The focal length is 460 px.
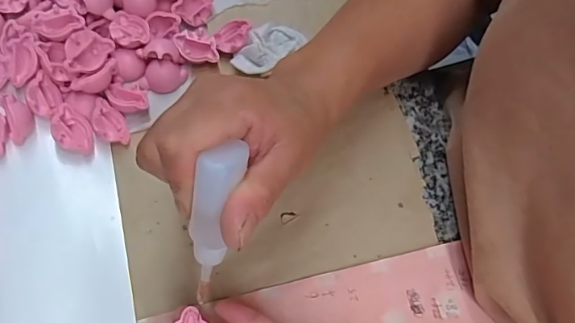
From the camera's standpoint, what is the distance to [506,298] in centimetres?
28.1

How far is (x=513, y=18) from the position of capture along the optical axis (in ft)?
0.866

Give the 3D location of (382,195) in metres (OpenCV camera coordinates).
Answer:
(0.069, 0.025, 0.347)

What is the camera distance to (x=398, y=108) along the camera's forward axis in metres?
0.372

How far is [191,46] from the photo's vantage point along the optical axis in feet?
1.212

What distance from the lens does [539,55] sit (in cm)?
25.4

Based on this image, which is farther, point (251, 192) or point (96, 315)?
point (96, 315)

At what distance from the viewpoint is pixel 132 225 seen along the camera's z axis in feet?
1.061

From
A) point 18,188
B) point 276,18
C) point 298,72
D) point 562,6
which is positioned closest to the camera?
point 562,6

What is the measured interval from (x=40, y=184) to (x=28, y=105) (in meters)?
0.057

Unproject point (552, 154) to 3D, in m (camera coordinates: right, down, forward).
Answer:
(0.139, -0.003, 0.257)

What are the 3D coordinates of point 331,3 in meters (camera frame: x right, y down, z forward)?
(0.036, -0.134, 0.407)

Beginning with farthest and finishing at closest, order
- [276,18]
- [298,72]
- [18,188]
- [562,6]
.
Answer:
[276,18] → [18,188] → [298,72] → [562,6]

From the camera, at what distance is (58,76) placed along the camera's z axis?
32.7cm

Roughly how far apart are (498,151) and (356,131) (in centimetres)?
10.8

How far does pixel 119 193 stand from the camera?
1.080 ft

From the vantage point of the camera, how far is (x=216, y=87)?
22.2 centimetres

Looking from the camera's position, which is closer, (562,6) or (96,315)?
(562,6)

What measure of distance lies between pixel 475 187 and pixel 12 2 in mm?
356

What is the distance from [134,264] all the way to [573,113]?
0.277m

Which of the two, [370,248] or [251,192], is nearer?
[251,192]

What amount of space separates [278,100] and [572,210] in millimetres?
161

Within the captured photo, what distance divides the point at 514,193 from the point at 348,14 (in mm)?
158
